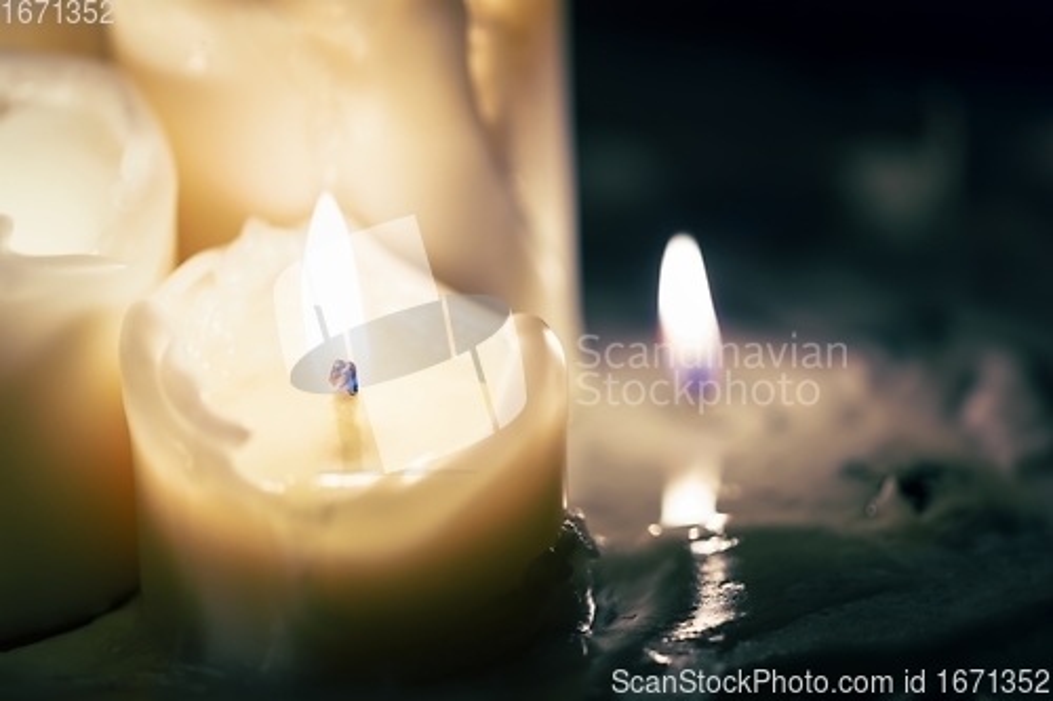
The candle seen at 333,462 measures 6 centimetres across.
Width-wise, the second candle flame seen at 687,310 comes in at 1 centimetre.
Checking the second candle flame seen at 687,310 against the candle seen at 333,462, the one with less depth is the candle.
